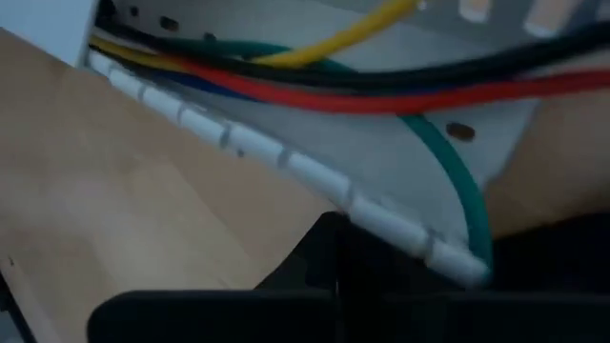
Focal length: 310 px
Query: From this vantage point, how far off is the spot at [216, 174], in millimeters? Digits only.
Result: 129
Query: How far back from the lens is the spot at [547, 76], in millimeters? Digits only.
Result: 73
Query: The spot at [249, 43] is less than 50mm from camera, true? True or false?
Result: false
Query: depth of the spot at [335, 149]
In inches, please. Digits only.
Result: 4.1
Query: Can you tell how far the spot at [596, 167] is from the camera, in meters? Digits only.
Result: 0.071
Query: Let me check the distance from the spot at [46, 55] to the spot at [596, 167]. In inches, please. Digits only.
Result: 10.5
